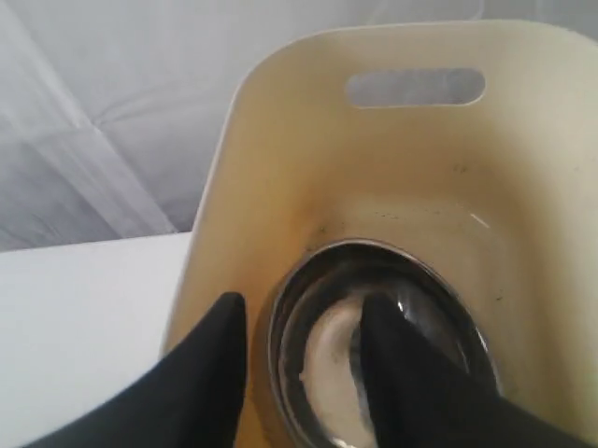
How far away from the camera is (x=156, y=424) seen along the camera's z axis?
0.210ft

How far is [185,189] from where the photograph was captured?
0.41m

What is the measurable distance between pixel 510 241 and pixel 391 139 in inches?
3.99

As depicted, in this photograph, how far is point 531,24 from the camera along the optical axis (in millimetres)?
208

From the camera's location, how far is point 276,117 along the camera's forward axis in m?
0.23

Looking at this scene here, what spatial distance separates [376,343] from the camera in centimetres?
10.1

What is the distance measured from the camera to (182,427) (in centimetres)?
6.3

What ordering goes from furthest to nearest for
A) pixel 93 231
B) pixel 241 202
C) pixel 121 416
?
pixel 93 231, pixel 241 202, pixel 121 416

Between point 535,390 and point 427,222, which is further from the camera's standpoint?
point 427,222

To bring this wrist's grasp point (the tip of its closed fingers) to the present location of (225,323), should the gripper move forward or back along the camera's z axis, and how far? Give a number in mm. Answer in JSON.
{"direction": "back", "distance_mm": 23}

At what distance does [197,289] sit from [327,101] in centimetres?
12.9

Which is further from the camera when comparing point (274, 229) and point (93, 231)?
point (93, 231)

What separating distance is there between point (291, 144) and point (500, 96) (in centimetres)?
11.2

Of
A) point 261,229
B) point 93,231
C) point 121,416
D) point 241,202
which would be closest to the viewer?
point 121,416

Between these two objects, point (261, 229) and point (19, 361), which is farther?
point (19, 361)

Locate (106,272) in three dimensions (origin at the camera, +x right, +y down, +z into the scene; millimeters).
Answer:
(-144, 52, 349)

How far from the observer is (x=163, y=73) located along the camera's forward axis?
1.014 ft

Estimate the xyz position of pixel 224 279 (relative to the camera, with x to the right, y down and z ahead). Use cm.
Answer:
(-3.0, 3.1, 19.0)

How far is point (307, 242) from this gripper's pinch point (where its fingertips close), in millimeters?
203

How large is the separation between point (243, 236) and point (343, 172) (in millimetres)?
110

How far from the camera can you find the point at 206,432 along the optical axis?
7.7 cm

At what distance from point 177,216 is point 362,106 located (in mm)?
247

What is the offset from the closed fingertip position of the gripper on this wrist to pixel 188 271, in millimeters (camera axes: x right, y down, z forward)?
(-38, -9, 33)

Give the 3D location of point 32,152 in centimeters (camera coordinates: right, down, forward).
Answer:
(-20.9, -4.0, 36.6)

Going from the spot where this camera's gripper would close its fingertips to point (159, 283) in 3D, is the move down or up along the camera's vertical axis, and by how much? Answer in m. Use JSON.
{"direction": "down", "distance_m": 0.027}

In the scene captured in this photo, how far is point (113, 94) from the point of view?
32.2cm
